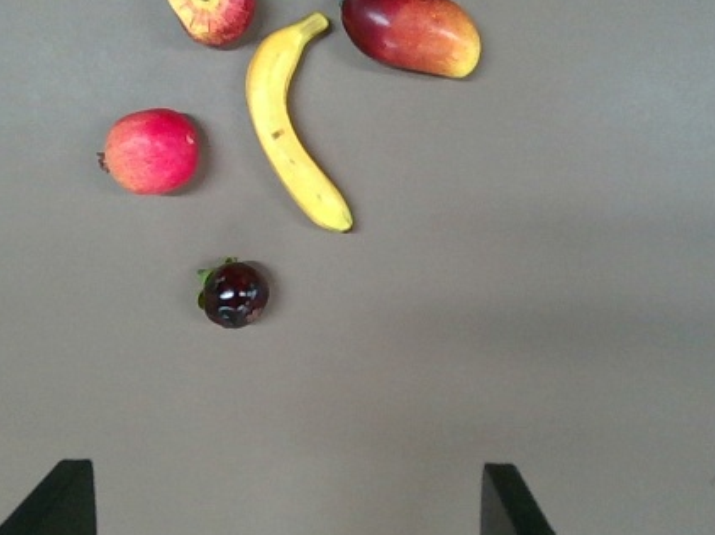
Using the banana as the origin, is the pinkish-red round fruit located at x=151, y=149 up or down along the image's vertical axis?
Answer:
down
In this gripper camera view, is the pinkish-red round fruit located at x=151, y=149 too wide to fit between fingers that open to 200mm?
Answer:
no
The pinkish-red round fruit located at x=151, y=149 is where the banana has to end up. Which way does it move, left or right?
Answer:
left
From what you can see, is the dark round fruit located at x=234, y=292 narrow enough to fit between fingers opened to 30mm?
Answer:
no
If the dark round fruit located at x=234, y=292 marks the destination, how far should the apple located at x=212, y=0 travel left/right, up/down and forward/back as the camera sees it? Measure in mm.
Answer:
right: 10mm; down: 237mm; forward: 57mm
